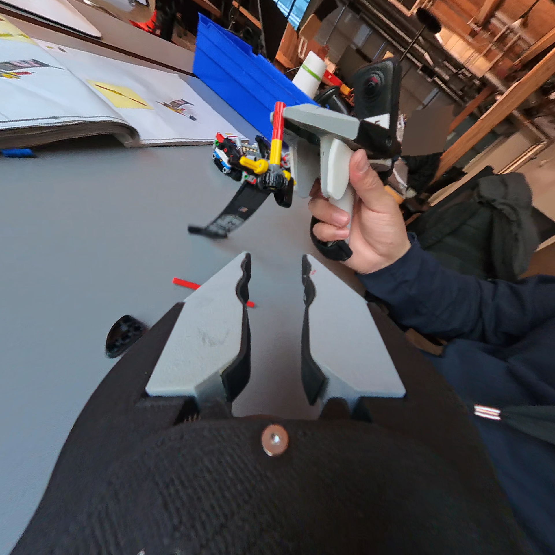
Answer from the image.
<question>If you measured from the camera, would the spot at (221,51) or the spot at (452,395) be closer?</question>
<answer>The spot at (452,395)</answer>
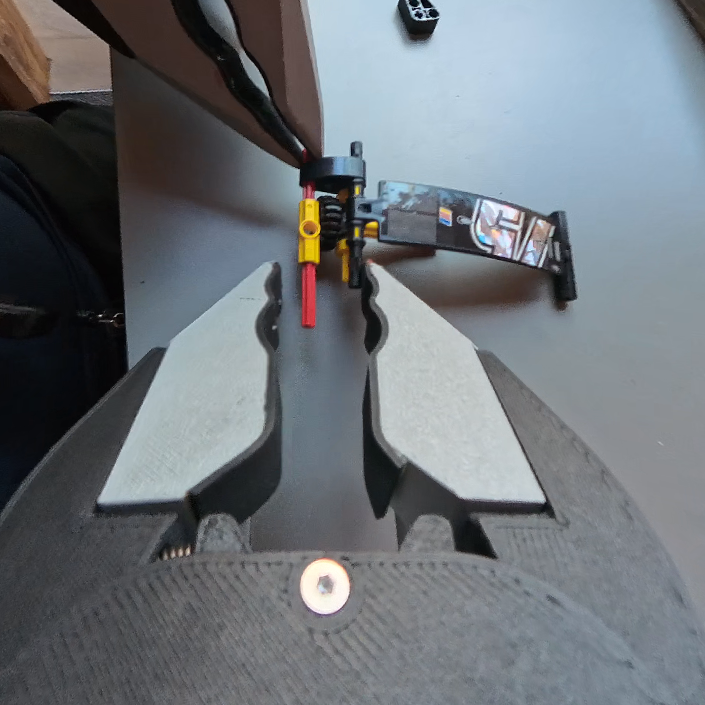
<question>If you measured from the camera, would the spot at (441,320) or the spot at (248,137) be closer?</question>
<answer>The spot at (441,320)</answer>
